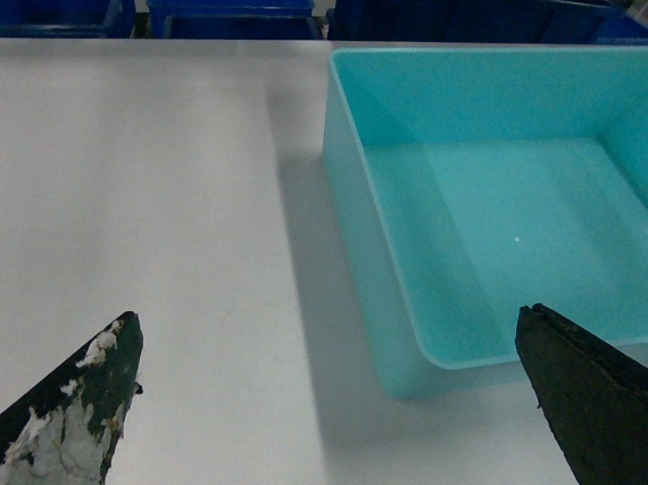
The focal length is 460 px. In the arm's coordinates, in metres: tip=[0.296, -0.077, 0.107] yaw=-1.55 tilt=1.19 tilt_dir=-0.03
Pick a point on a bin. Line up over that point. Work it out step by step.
Bin: pixel (489, 214)
Spot straight below the gripper: (279, 477)
Gap right in the picture ≈ 0.180 m
Gap up in the picture ≈ 0.197 m
Picture right, in the arm's axes = (cos(yaw), sin(yaw)) = (cos(-1.55), sin(-1.55)) = (0.021, -1.000)
Picture up, in the arm's axes = (-sin(yaw), cos(yaw)) = (1.000, 0.021)
Move = gap right × picture right + gap up × picture up = 0.180 × (0.021, -1.000) + 0.197 × (1.000, 0.021) = (0.201, -0.176) m
Target = tip + move = (0.296, -0.077) + (0.201, -0.176) = (0.497, -0.253) m
Length of the move = √(0.201² + (-0.176)²) = 0.267 m
Lined up before the move (within 0.02 m)? 0.267 ≥ 0.02, so no
